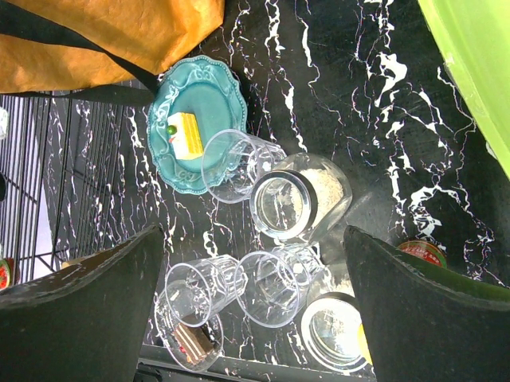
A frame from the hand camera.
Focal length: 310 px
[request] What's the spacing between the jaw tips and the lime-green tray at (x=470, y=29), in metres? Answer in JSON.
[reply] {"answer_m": 0.304}
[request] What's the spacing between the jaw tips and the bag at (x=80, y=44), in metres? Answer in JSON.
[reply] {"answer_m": 0.357}
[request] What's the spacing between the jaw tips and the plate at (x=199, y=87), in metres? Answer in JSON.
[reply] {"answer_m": 0.383}
